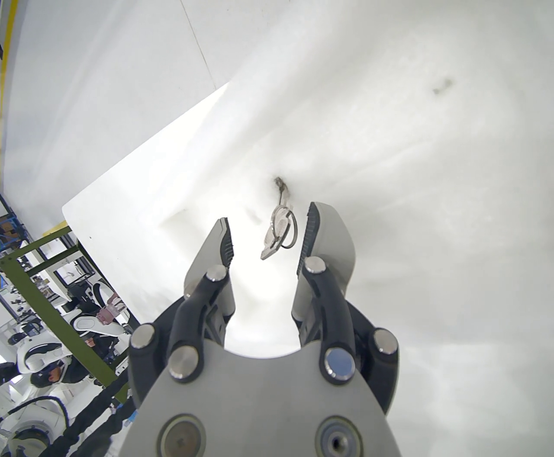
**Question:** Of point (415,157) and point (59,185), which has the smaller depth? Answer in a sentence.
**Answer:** It's point (415,157).

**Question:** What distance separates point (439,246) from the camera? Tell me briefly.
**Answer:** 0.110 m.

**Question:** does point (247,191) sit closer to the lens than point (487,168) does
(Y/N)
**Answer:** N

